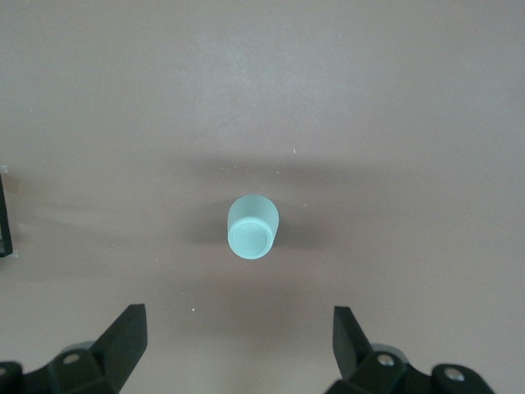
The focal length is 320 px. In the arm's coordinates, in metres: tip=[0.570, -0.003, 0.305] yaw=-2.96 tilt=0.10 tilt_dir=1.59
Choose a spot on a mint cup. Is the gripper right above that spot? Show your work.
Mint cup: at (253, 226)
Spot straight below the gripper: (258, 193)
Error right in the image ≈ -0.005 m
Error up in the image ≈ -0.025 m
Image right, in the arm's axes = (cos(yaw), sin(yaw)) = (cos(-2.96), sin(-2.96)) = (-0.984, -0.181)
Image up, in the arm's axes = (-sin(yaw), cos(yaw)) = (0.181, -0.984)
Move = error right × image right + error up × image up = -0.005 × (-0.984, -0.181) + (-0.025) × (0.181, -0.984) = (0.000, 0.026) m
Goal = tip + move = (0.570, -0.003) + (0.000, 0.026) = (0.570, 0.023) m
Length of the move = √(0.000² + 0.026²) = 0.026 m
Lined up (within 0.02 m)? 0.026 ≥ 0.02, so no
